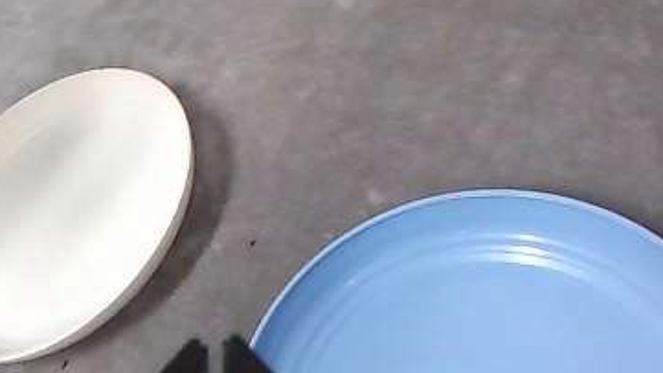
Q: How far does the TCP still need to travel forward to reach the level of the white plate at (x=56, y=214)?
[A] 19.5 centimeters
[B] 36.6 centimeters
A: [B] 36.6 centimeters
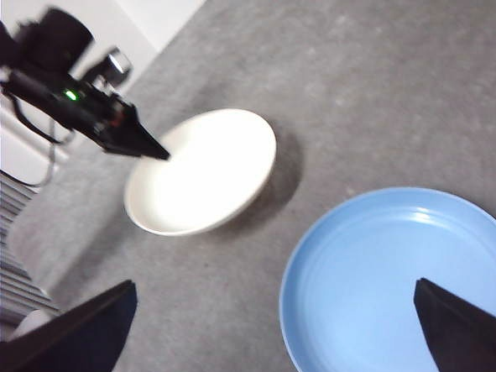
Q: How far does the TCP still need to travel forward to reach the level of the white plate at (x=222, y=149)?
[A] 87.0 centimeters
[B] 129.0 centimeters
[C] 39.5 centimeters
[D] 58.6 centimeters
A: [C] 39.5 centimeters
